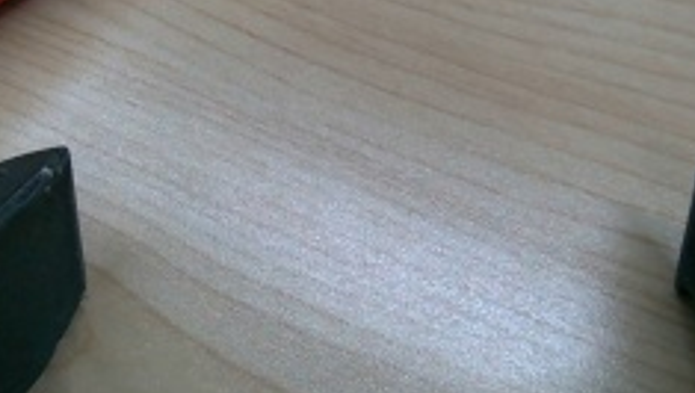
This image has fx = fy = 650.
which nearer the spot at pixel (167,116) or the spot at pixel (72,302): the spot at pixel (72,302)
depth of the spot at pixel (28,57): 11.5 cm
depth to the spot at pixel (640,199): 10.9 cm
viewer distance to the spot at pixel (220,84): 11.4 cm
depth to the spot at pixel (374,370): 9.8 cm
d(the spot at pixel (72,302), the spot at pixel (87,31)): 5.4 cm
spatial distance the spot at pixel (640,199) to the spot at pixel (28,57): 11.1 cm
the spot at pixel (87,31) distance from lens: 11.7 cm
